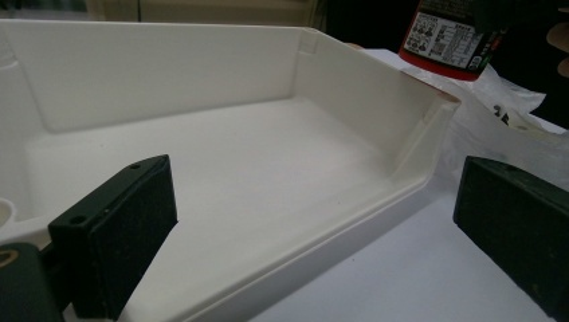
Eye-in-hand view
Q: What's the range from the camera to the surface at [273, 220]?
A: 20.4 cm
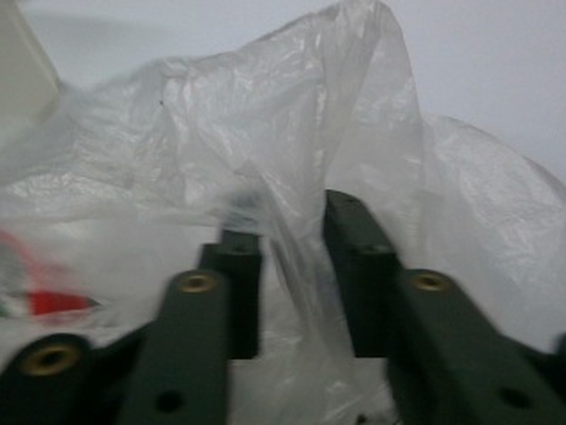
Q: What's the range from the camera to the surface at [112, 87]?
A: 22.9 cm
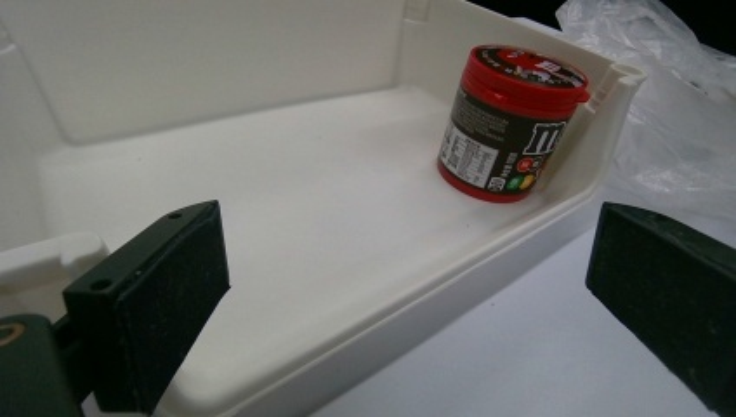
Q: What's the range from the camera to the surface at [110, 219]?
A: 17.7 cm
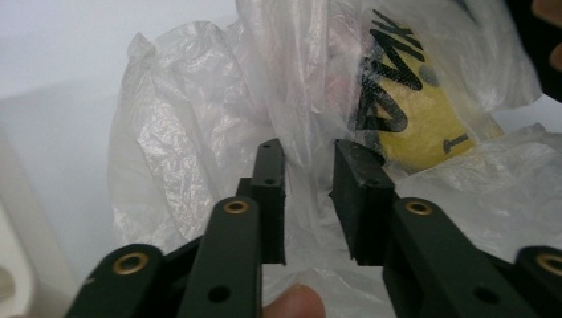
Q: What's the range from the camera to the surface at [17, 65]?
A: 19.4 cm
